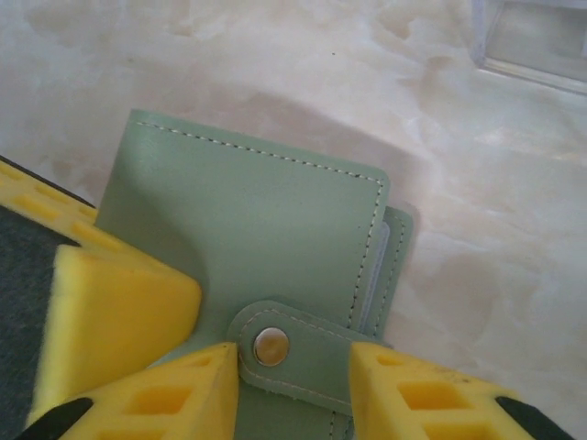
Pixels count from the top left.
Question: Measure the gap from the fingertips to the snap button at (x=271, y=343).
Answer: roughly 1.0 centimetres

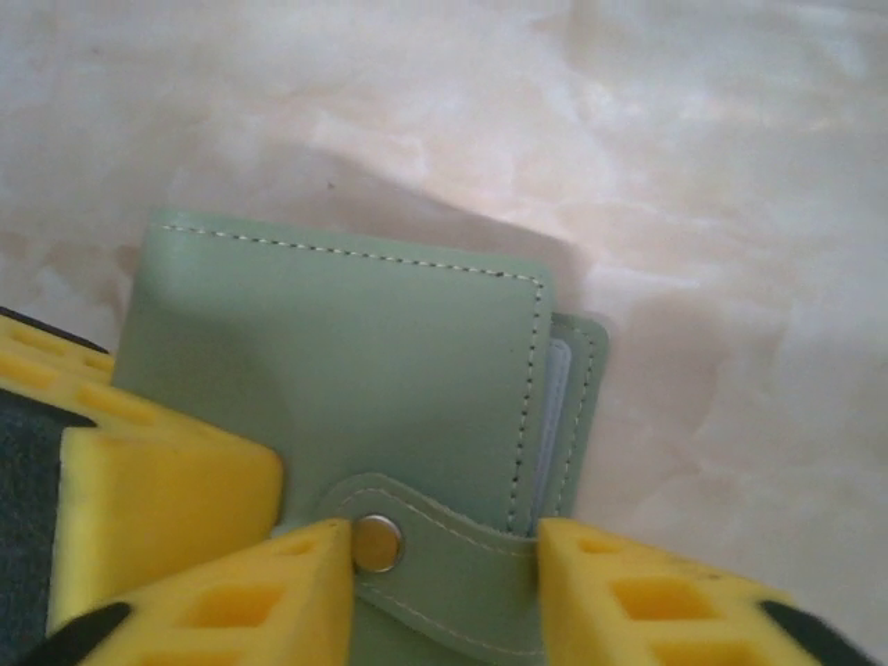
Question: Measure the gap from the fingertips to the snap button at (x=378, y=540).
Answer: roughly 1.2 centimetres

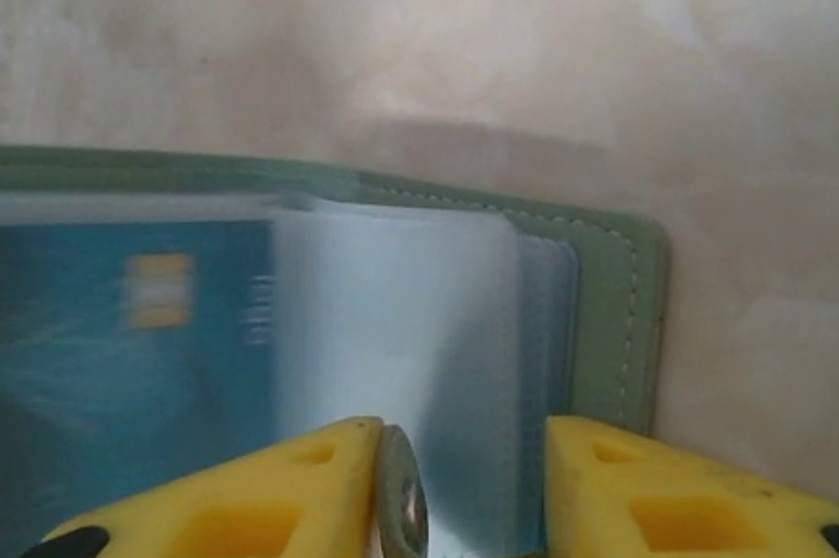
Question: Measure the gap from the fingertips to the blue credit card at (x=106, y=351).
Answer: roughly 5.3 centimetres

